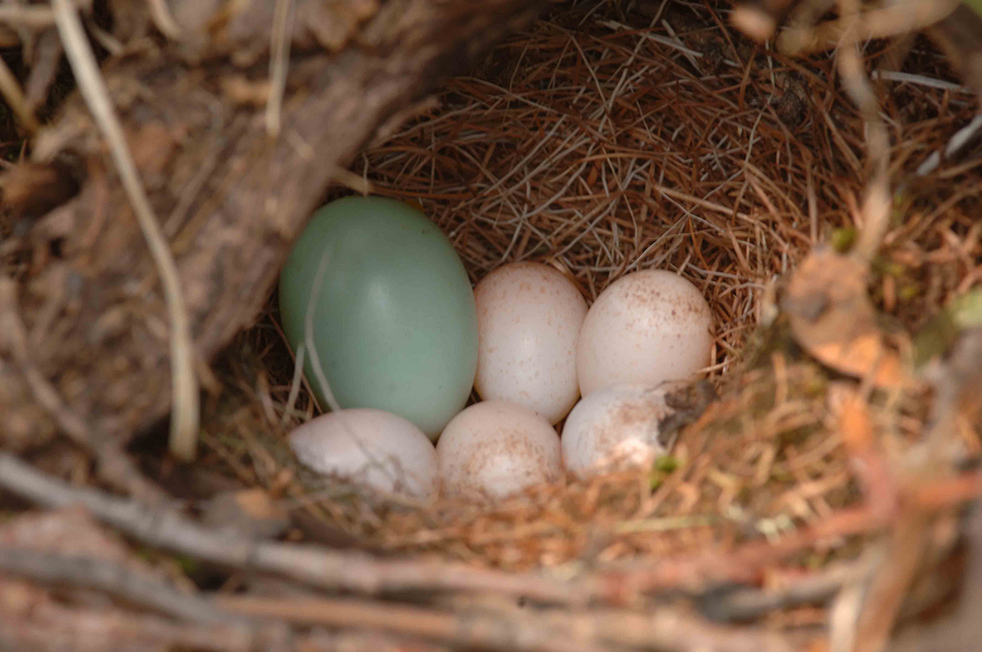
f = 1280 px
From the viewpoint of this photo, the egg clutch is 13.7 centimeters away.
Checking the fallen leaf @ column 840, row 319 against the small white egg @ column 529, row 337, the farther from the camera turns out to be the small white egg.
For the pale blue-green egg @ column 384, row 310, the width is 1.9 centimeters.
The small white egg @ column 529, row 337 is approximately 1.1 centimeters in width.
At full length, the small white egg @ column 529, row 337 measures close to 1.6 centimeters.
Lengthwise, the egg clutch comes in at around 4.2 centimeters.
